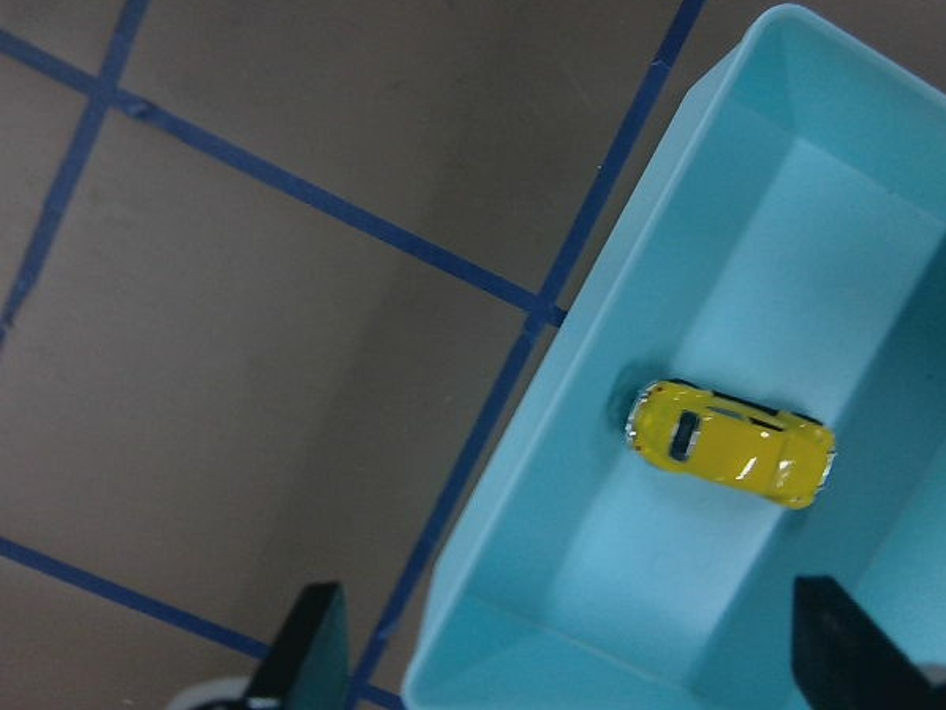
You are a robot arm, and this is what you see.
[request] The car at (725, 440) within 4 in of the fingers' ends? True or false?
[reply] False
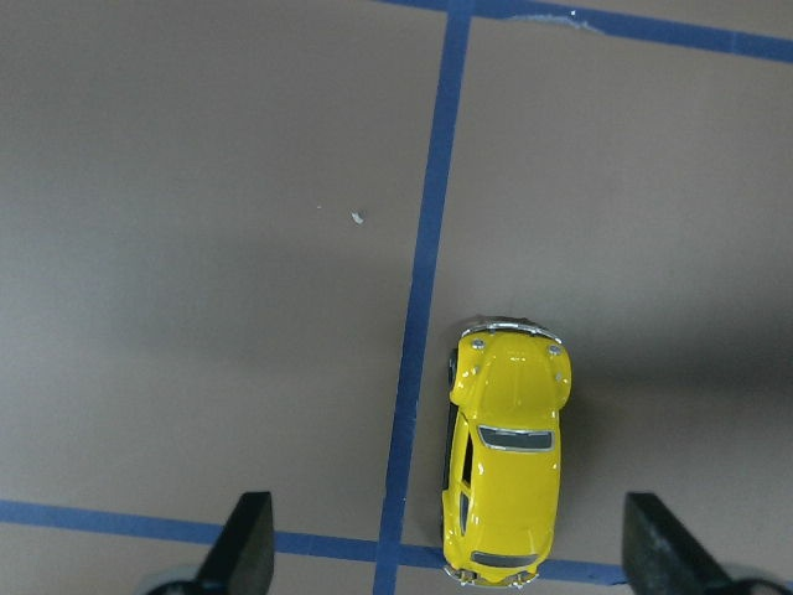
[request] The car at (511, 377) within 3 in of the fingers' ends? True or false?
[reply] True
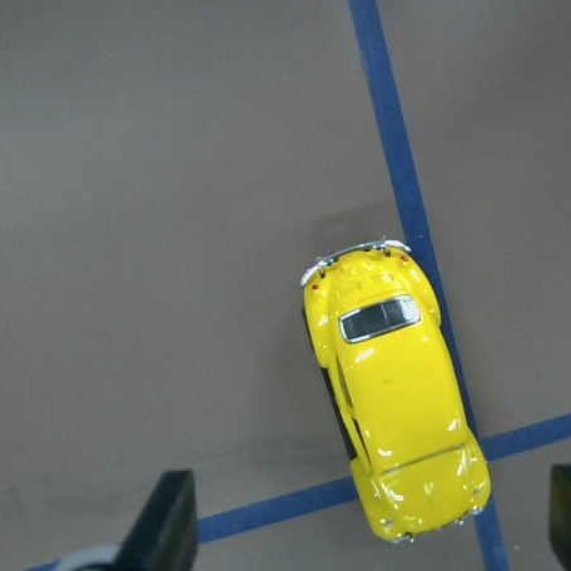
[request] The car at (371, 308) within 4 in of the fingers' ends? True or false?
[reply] True
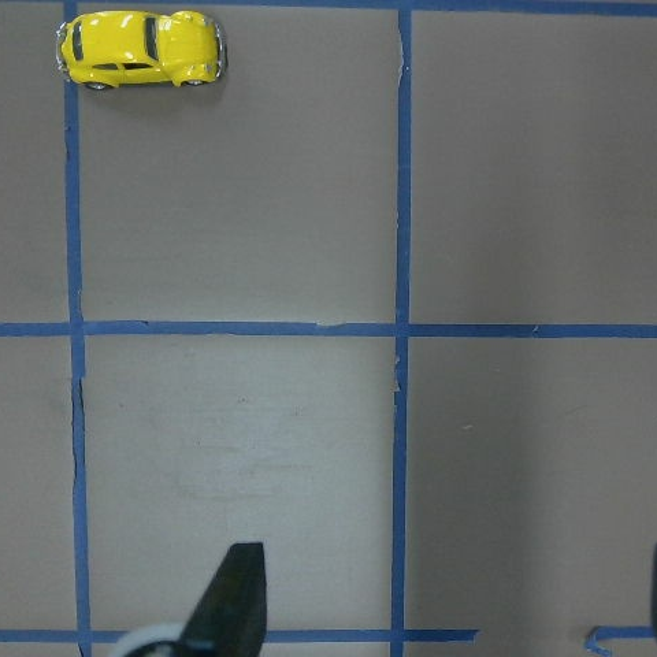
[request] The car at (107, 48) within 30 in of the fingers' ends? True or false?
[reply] True
